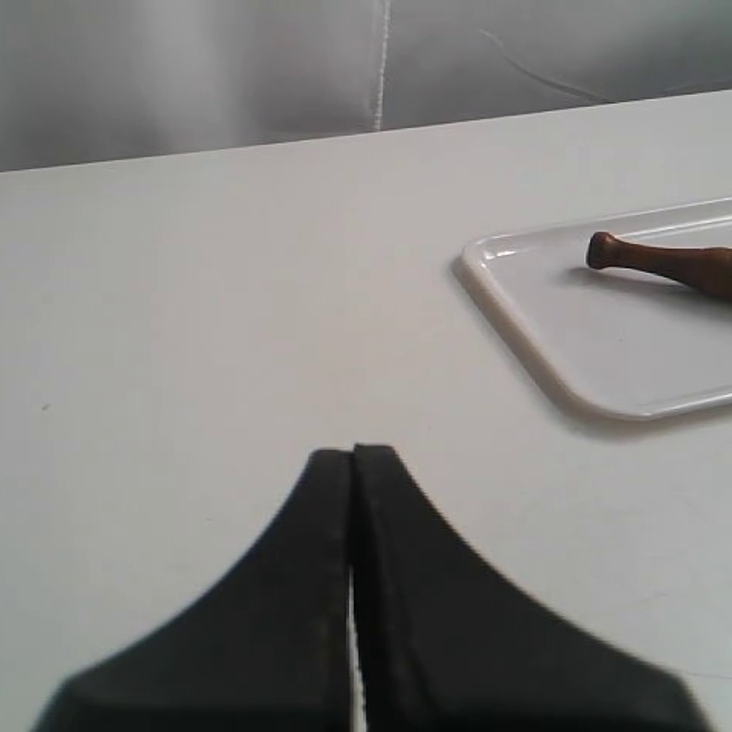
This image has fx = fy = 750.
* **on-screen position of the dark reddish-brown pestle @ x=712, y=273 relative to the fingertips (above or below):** above
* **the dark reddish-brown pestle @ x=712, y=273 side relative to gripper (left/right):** right
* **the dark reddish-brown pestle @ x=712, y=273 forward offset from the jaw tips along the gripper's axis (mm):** 318
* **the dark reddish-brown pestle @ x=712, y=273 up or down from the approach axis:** down
